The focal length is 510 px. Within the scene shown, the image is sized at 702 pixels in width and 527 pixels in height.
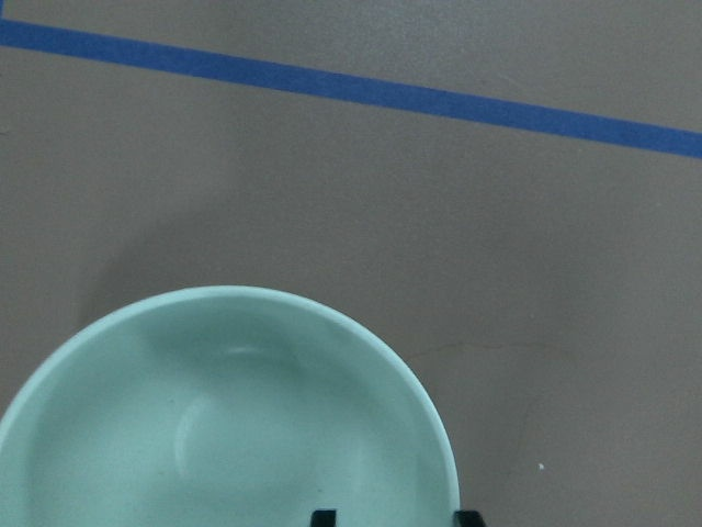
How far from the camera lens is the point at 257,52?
0.194 meters

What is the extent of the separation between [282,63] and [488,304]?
0.124 metres

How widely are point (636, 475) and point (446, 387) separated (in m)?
0.088

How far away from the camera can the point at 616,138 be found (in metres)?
0.201

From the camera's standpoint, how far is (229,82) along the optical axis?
19.5cm

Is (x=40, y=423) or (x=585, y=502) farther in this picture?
(x=585, y=502)

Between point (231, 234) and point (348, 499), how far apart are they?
0.354ft

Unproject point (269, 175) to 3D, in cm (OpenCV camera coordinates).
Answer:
(-3.2, -3.4, 19.7)

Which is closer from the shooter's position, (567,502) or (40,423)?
(40,423)

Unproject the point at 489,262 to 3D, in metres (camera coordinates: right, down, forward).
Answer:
(0.055, 0.001, 0.202)

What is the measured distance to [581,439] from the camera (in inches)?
8.13

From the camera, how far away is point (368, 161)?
0.198m

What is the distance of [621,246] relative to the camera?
0.666ft

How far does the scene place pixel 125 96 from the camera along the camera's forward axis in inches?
7.61

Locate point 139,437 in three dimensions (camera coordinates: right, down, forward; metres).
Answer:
(-0.074, 0.062, 0.178)

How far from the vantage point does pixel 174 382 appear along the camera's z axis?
0.592ft

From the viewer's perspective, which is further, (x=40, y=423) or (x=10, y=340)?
(x=10, y=340)

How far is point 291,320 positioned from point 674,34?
0.187 m

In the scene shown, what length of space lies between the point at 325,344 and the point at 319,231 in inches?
1.84

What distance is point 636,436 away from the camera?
0.207 metres
